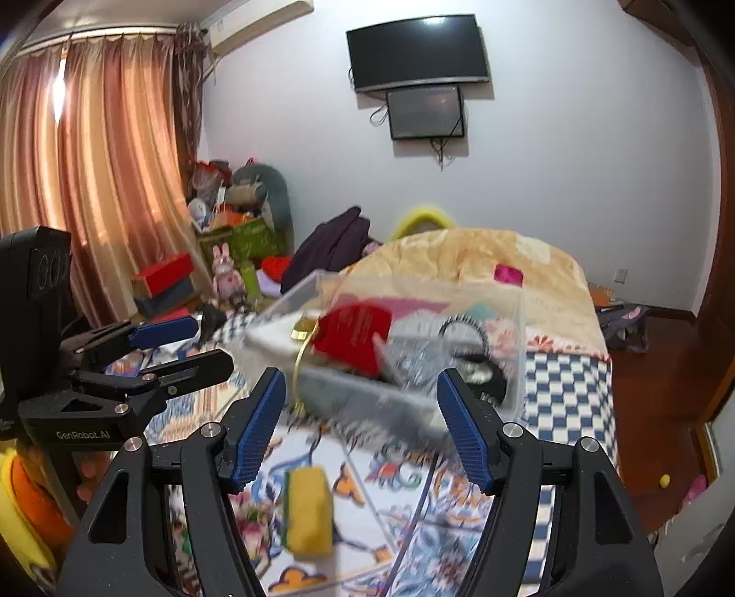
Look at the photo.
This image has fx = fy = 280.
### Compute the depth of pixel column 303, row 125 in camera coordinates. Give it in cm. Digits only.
150.5

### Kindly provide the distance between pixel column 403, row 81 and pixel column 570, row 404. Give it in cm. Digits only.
156.1

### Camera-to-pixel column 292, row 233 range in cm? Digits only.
193.4

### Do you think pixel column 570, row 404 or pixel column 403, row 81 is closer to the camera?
pixel column 570, row 404

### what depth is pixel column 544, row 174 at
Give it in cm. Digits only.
114.7

